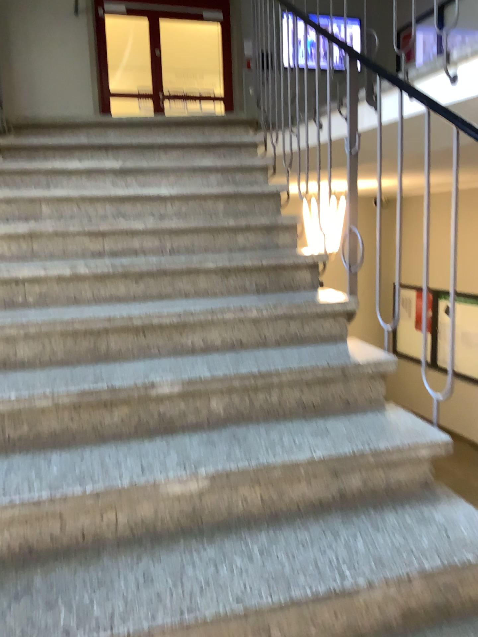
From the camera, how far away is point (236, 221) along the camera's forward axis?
2527 mm

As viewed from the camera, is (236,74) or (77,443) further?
(236,74)

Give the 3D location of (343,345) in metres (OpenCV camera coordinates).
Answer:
(0.38, 0.13, 1.94)

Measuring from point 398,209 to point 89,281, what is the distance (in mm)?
1225

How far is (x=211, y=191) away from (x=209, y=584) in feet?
6.75

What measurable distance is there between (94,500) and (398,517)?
794mm

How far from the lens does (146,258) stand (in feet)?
7.23

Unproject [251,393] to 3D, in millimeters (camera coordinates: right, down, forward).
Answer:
(44, 266, 1737)

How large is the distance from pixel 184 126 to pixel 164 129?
132mm

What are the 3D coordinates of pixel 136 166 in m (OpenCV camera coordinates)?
(-0.57, -0.82, 3.01)

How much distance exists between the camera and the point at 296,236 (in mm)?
2418

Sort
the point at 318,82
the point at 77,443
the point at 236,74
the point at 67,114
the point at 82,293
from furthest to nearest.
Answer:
the point at 236,74 → the point at 67,114 → the point at 318,82 → the point at 82,293 → the point at 77,443

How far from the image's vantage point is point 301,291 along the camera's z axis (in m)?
2.23

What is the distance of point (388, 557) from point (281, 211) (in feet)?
5.68

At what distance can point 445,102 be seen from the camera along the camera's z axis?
244 centimetres

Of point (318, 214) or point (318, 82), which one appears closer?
point (318, 214)

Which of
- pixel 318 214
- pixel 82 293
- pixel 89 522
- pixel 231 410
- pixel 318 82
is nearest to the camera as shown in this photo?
pixel 89 522

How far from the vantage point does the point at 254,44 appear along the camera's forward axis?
142 inches

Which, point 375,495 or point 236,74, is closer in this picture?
point 375,495

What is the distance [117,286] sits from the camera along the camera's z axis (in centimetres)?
219

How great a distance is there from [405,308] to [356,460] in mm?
551

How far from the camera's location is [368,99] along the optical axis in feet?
9.43

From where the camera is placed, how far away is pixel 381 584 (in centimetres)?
123
